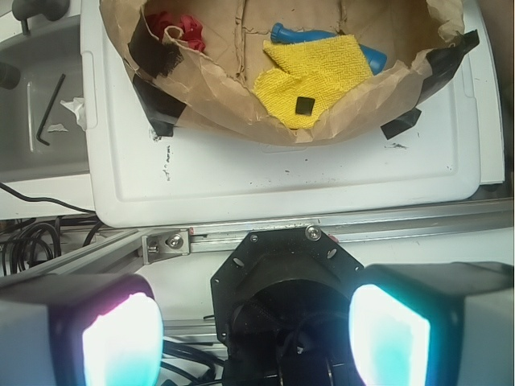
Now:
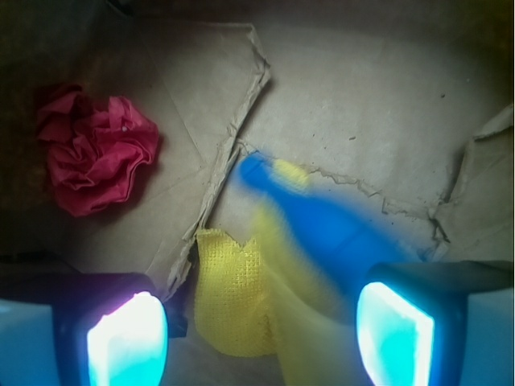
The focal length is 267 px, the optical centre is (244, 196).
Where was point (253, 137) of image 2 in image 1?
[248, 23]
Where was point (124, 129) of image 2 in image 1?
[192, 29]
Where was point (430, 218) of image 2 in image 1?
[337, 31]
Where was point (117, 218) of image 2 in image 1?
hidden
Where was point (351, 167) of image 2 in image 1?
[297, 22]
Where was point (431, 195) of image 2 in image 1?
[334, 22]
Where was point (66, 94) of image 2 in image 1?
[164, 16]
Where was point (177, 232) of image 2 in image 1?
[229, 78]
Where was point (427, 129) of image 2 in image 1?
out of view
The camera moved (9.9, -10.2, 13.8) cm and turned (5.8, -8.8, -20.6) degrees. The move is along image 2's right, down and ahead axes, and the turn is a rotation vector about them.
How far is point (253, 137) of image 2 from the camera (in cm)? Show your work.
Match in image 1: (248, 23)
Lens distortion: too large to triangulate
Depth ≈ 13.8 cm
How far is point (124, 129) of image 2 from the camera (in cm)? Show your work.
Match in image 1: (192, 29)
Lens distortion: too large to triangulate
Depth ≈ 12.3 cm
